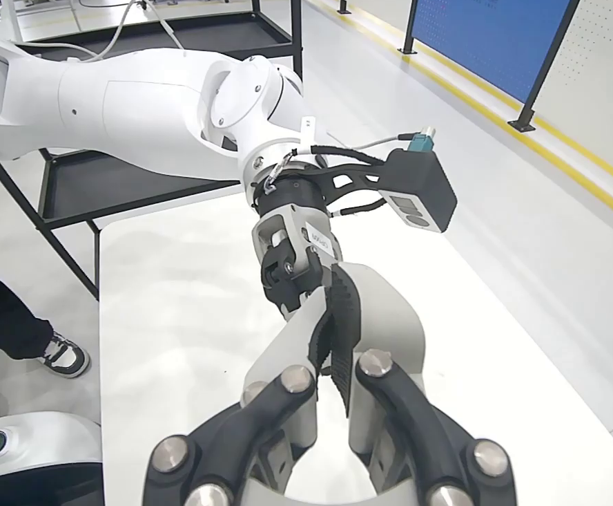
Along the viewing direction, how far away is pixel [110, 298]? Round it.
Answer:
roughly 21 inches
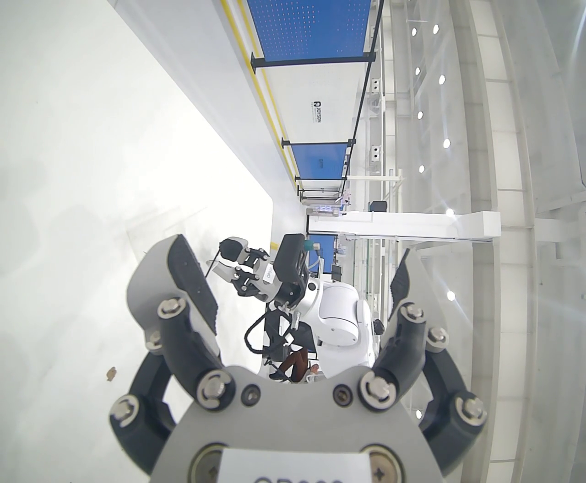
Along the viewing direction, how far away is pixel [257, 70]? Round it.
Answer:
roughly 82 inches
